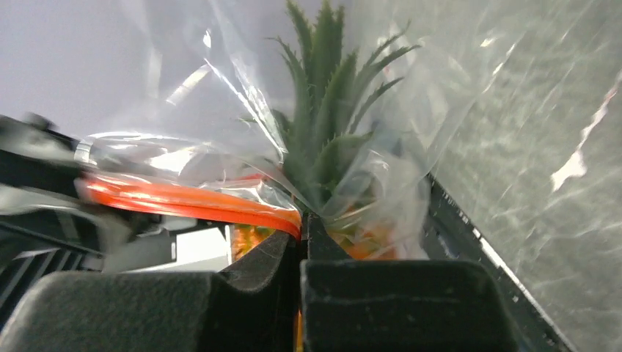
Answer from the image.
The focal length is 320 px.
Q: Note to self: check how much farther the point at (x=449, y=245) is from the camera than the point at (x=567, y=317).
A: Relative to the point at (x=567, y=317), the point at (x=449, y=245) is further back by 0.154 metres.
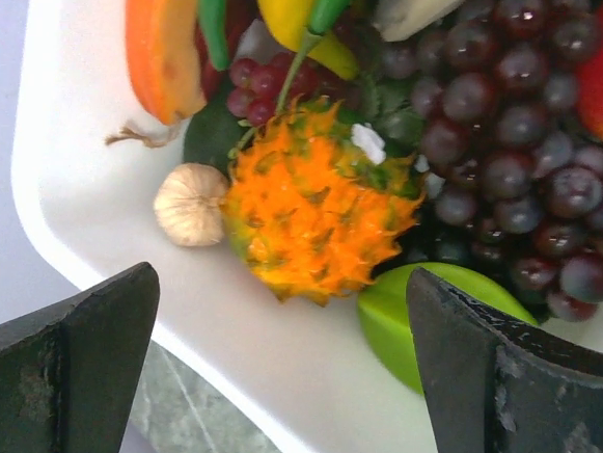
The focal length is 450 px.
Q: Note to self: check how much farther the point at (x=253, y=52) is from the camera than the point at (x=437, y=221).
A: Relative to the point at (x=437, y=221), the point at (x=253, y=52) is further back by 0.041 metres.
